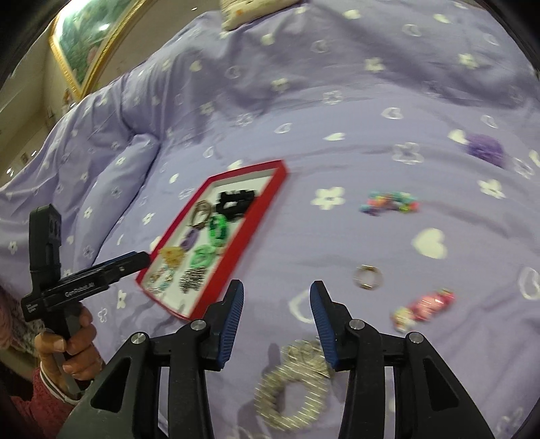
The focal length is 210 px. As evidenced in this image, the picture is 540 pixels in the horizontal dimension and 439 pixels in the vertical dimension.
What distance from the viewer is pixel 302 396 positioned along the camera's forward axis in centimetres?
12.4

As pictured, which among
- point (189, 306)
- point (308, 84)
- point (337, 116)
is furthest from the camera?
point (308, 84)

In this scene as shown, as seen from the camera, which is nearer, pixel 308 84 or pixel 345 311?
pixel 345 311

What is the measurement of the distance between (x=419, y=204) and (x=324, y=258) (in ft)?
0.44

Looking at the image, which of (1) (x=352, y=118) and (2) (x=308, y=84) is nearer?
(1) (x=352, y=118)

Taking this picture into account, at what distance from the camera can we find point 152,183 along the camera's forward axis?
2.141 feet

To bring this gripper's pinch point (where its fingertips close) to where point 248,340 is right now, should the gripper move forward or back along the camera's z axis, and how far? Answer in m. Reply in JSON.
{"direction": "forward", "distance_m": 0.052}

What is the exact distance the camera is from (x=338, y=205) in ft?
0.84

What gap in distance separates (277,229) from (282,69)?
0.43 metres

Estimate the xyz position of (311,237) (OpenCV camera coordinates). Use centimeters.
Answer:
(4.4, 0.6, 24.4)

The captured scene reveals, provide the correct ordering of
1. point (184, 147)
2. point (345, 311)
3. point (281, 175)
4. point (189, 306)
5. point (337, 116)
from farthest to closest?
1. point (184, 147)
2. point (337, 116)
3. point (281, 175)
4. point (189, 306)
5. point (345, 311)

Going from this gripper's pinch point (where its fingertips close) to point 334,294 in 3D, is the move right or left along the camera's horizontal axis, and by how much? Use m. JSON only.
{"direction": "right", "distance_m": 0.057}

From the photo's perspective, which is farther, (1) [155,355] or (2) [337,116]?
(2) [337,116]

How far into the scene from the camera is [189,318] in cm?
20.0

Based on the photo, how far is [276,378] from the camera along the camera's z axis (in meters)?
0.14

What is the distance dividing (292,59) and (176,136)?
482 millimetres

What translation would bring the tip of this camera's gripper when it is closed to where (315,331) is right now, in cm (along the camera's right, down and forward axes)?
(3.5, 5.1, 3.8)

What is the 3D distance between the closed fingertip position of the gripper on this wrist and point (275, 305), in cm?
8.2

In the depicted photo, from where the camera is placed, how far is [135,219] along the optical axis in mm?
547

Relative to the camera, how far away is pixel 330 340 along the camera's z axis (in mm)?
75

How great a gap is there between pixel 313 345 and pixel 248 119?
1.780 ft

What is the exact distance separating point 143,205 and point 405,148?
711 millimetres

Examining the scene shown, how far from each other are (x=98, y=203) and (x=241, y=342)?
0.74 m

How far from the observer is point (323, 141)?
351 millimetres

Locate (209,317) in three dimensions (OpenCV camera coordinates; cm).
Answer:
(-2.9, 3.8, 8.4)

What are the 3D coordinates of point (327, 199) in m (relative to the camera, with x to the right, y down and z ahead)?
(0.072, -0.044, 0.272)

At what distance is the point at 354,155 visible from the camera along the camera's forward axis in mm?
296
